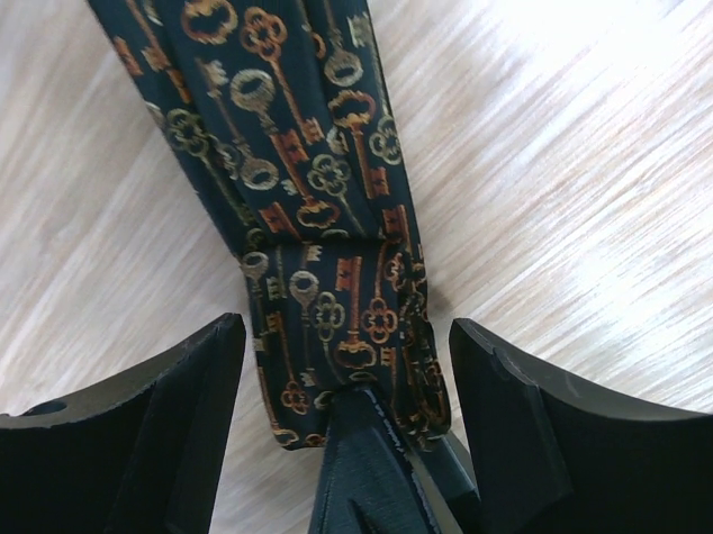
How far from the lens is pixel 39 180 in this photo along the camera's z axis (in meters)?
0.127

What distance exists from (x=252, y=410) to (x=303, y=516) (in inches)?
3.16

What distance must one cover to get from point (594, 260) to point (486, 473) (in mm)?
77

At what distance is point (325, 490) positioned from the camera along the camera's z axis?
121 mm

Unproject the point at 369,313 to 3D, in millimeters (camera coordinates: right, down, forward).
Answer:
(3, 12, 119)

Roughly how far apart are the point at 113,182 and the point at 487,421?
0.400 feet

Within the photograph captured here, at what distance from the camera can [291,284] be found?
4.85 inches

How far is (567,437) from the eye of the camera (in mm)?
69

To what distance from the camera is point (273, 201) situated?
0.119 m

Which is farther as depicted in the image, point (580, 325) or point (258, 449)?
point (258, 449)

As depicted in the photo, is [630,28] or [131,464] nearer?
[131,464]

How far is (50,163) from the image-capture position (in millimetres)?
124

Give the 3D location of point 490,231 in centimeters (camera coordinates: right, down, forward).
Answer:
(4.1, -1.1, 13.6)

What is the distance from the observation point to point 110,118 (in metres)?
0.118

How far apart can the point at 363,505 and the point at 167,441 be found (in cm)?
5.8

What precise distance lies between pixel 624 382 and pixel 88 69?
207 mm

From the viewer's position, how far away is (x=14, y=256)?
0.460 ft

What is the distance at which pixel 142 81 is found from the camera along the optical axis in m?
0.104

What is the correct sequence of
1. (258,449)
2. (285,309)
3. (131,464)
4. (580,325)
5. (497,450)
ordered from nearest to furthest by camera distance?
(131,464) → (497,450) → (285,309) → (580,325) → (258,449)

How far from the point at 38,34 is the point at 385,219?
0.320ft

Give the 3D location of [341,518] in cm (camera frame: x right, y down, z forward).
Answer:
(-0.4, 6.8, 11.9)

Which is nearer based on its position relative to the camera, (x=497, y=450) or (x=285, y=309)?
(x=497, y=450)

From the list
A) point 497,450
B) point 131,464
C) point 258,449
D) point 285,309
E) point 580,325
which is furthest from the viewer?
point 258,449
